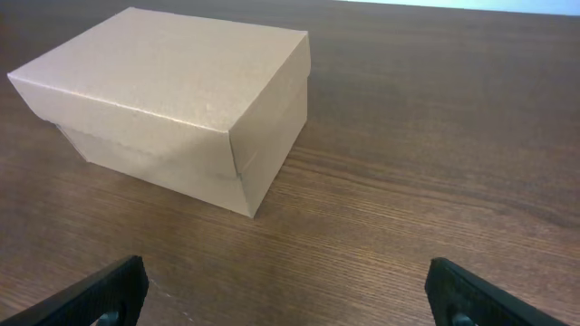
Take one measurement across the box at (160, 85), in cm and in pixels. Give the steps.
Real size ≈ 15.8 cm
Edges: (130, 175), (184, 17)
Size in pixels = √((184 - 130)² + (175 - 17)²) = 167 px
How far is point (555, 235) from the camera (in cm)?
22.2
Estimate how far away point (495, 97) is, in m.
0.336
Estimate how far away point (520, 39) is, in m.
0.418
